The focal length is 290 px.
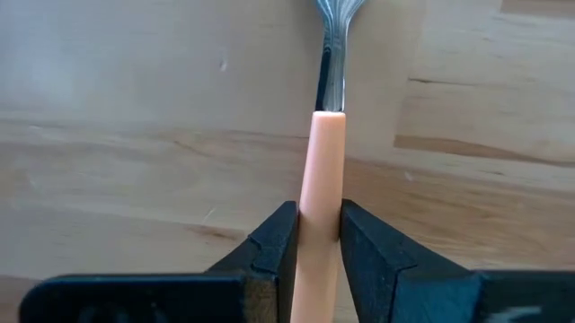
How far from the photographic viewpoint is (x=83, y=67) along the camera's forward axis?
10.6cm

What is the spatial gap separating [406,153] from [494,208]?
0.043 metres

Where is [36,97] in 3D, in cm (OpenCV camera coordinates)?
(-10.0, -2.5, 11.2)

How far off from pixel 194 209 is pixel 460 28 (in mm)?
119

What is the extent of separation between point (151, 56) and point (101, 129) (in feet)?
0.124

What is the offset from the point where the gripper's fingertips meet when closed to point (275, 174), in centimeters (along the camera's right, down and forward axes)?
(-1.7, -1.4, 0.7)

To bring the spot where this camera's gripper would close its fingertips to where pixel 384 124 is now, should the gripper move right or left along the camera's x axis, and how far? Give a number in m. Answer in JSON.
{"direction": "right", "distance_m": 0.023}

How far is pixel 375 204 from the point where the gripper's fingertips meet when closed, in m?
0.024

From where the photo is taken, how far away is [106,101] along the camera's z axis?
0.110 m

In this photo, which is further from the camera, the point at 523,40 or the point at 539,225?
the point at 539,225

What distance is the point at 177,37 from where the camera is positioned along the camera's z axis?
100 mm

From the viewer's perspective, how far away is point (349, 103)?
10.3cm

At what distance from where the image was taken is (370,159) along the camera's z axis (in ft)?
0.362

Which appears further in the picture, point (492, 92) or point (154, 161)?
point (154, 161)

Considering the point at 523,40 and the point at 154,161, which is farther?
the point at 154,161

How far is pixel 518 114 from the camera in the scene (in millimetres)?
100

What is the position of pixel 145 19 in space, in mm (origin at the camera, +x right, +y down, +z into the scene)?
(-50, -49, 98)

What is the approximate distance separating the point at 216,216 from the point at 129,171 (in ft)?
0.133

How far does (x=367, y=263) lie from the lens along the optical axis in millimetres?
77

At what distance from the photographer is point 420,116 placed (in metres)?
0.103

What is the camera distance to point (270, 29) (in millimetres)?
96

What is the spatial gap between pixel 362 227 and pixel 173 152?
0.078m

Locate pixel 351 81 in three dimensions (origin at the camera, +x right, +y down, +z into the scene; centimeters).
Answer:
(2.0, -2.8, 10.0)

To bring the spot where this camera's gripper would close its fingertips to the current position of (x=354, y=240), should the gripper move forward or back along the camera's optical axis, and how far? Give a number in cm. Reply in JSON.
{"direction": "back", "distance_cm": 2.4}

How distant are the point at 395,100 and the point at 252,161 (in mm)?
57
